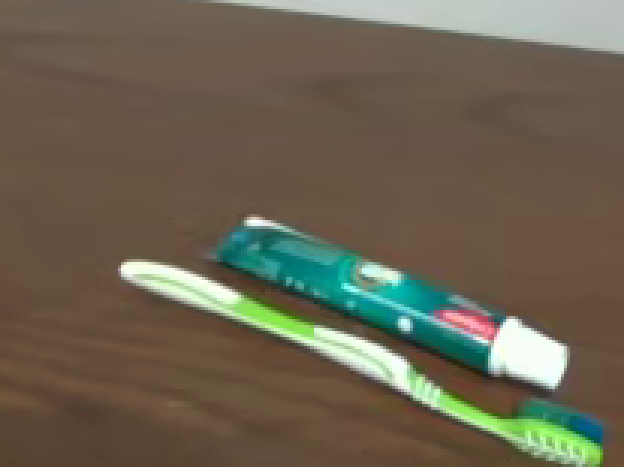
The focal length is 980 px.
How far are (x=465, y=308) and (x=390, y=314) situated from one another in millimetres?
27

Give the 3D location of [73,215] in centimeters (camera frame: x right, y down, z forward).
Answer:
(-9.9, -0.8, 41.5)

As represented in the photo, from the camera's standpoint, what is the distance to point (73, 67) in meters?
0.526

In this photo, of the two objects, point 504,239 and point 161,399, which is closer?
point 161,399

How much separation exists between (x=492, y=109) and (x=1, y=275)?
0.275 metres

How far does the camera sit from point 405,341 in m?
0.362

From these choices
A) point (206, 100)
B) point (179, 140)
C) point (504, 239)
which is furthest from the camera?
point (206, 100)

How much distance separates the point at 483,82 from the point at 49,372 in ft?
1.023

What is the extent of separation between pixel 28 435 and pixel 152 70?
26.2 centimetres

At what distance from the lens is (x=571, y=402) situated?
0.348 meters

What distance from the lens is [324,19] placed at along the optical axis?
0.603 m

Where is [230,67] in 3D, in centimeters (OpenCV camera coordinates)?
(-4.4, -9.2, 54.2)

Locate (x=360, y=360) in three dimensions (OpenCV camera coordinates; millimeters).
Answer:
(17, 44, 345)

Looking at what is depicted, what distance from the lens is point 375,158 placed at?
475 mm

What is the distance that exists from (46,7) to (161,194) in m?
0.212

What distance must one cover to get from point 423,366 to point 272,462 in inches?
2.69

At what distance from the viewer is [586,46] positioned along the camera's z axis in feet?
1.978

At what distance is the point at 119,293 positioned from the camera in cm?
37.7

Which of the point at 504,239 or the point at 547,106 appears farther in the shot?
the point at 547,106

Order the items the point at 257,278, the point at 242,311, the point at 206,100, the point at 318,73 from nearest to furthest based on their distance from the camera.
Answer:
the point at 242,311, the point at 257,278, the point at 206,100, the point at 318,73

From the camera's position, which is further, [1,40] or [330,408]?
[1,40]

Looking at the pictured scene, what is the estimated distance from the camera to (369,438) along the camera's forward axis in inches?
12.88

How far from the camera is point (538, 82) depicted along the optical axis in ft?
1.831
